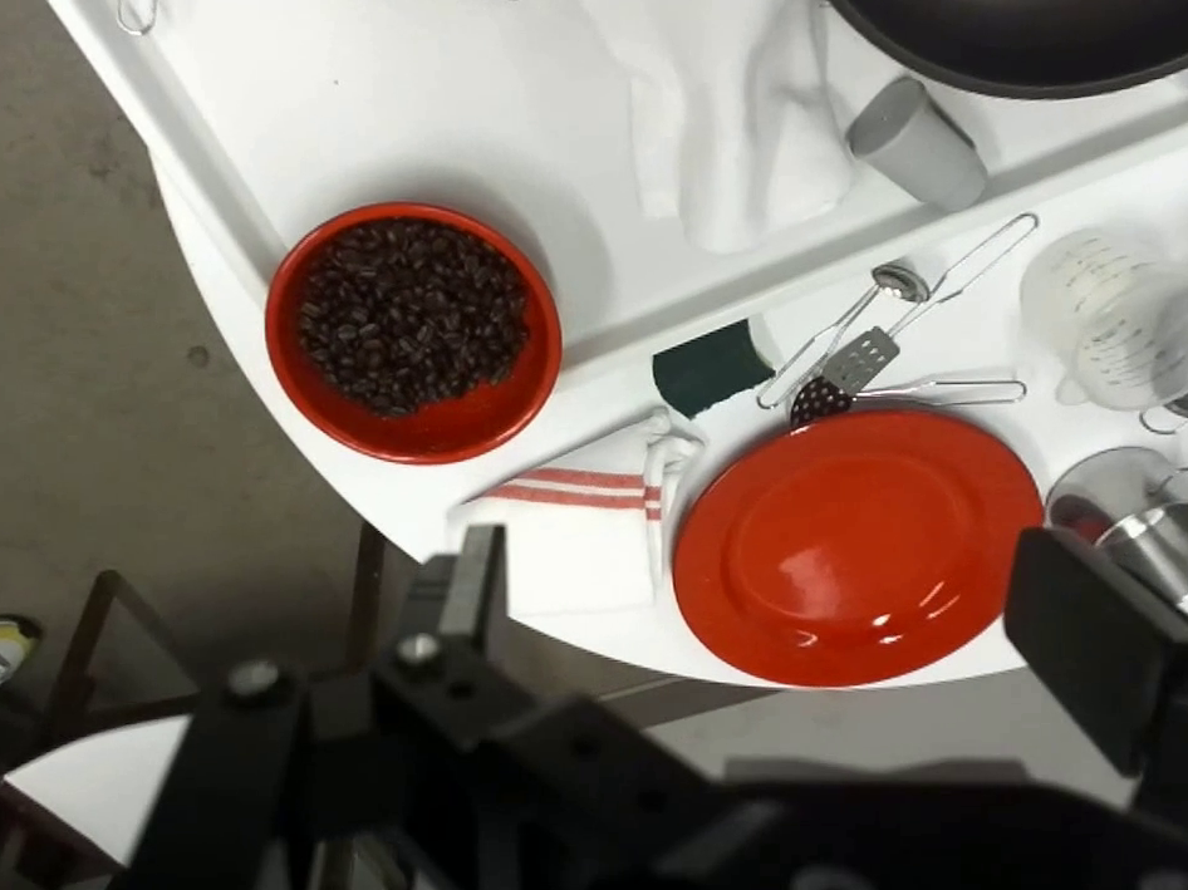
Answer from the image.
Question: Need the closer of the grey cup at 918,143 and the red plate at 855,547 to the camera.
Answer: The grey cup

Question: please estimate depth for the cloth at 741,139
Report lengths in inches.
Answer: 18.7 in

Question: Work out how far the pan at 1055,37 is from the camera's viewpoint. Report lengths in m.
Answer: 0.457 m

